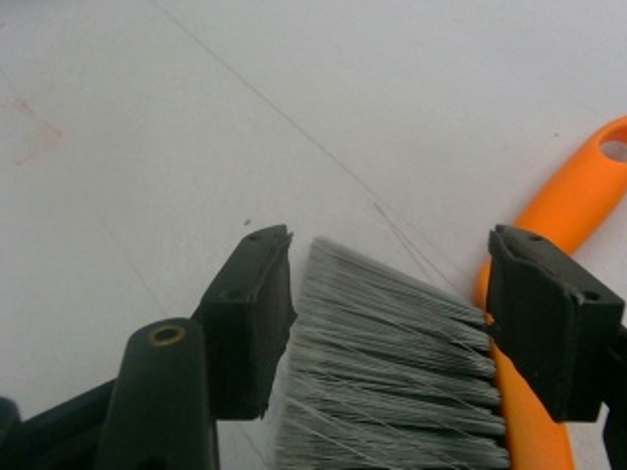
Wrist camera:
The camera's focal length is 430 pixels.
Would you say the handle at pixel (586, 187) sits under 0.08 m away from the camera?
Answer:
no
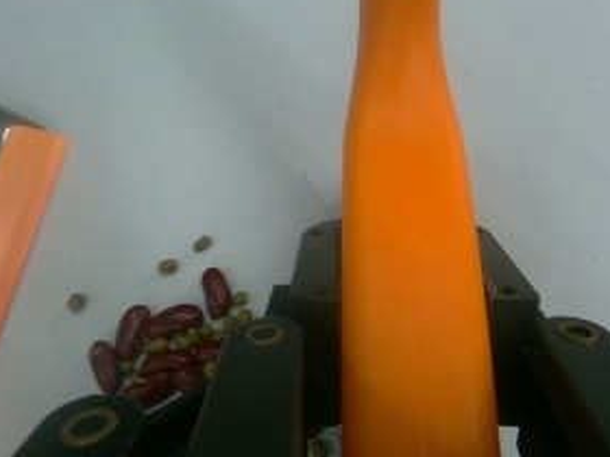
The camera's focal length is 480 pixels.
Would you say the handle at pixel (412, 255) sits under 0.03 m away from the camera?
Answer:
no
